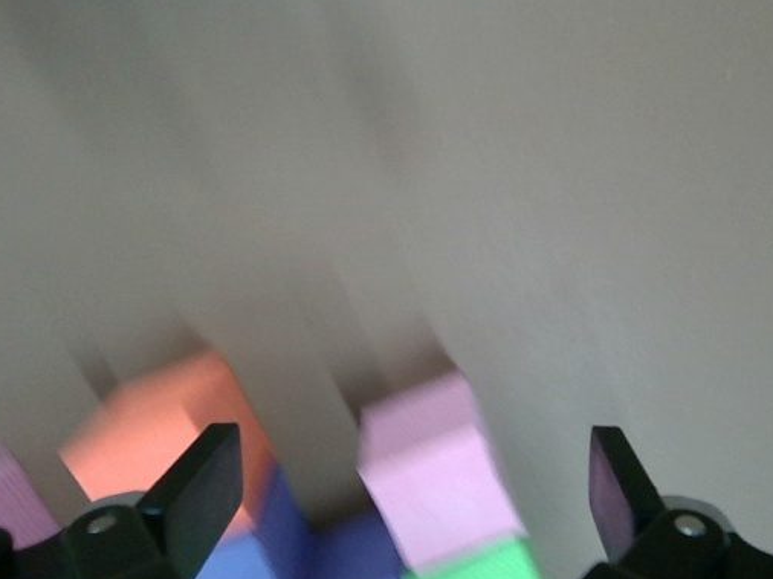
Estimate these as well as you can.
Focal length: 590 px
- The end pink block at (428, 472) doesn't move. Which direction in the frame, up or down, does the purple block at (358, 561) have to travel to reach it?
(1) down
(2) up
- 2
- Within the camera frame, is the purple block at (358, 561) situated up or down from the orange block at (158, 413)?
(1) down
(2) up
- 1
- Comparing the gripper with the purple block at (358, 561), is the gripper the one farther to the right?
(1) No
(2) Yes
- 2
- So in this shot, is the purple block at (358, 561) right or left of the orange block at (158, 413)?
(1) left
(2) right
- 2
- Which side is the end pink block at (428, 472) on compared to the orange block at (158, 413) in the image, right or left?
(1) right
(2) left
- 1
